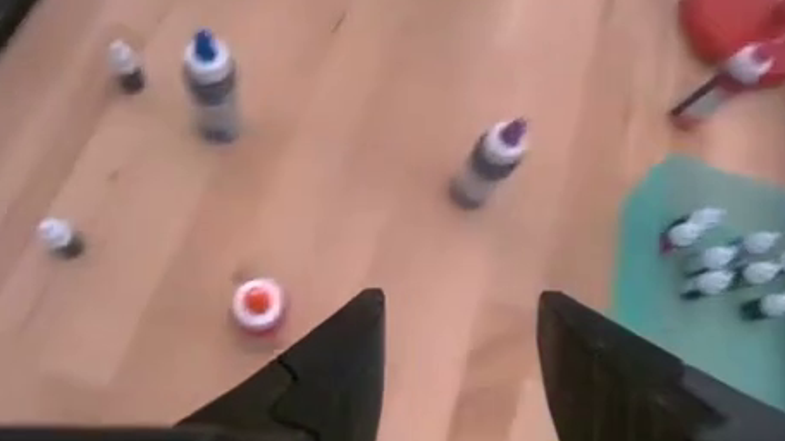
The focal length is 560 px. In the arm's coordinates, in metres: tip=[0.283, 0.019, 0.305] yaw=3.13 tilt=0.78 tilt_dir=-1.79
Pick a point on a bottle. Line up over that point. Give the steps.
Bottle: pixel (498, 154)
Where the gripper would land: (332, 430)
Gap right in the picture ≈ 0.096 m
Gap up in the picture ≈ 0.176 m
Picture right, in the arm's axes = (cos(yaw), sin(yaw)) = (cos(3.13), sin(3.13)) = (-1.000, 0.012)
Picture up, in the arm's axes = (-sin(yaw), cos(yaw)) = (-0.012, -1.000)
Move = gap right × picture right + gap up × picture up = 0.096 × (-1.000, 0.012) + 0.176 × (-0.012, -1.000) = (-0.098, -0.175) m
New position = tip + move = (0.283, 0.019) + (-0.098, -0.175) = (0.185, -0.156) m
Length of the move = √((-0.098)² + (-0.175)²) = 0.201 m
Lined up before the move (within 0.02 m)? 0.201 ≥ 0.02, so no
